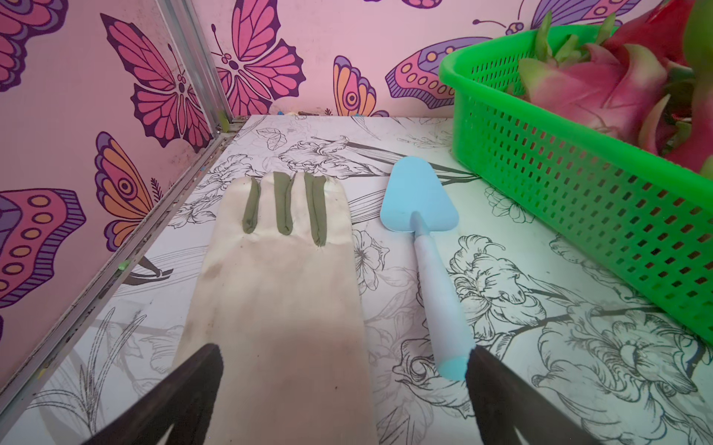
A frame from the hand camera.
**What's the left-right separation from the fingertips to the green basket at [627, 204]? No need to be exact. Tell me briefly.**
Approximately 189mm to the right.

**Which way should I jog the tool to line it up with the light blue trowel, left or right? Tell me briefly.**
Right, I think.

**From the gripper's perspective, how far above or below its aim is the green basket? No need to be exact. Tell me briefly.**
20mm up relative to the gripper axis.

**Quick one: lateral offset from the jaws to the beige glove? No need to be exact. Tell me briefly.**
Something like 52mm to the left.

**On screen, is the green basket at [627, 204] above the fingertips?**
Yes.

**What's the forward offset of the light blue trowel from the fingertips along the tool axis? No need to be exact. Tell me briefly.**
Approximately 162mm.

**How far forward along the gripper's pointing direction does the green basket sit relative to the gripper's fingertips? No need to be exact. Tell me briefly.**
90mm from the fingertips.

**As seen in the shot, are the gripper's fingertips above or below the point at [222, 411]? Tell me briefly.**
The gripper's fingertips appear above the point at [222, 411] in the shot.

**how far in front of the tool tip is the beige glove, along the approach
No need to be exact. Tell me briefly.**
Estimated 79mm.

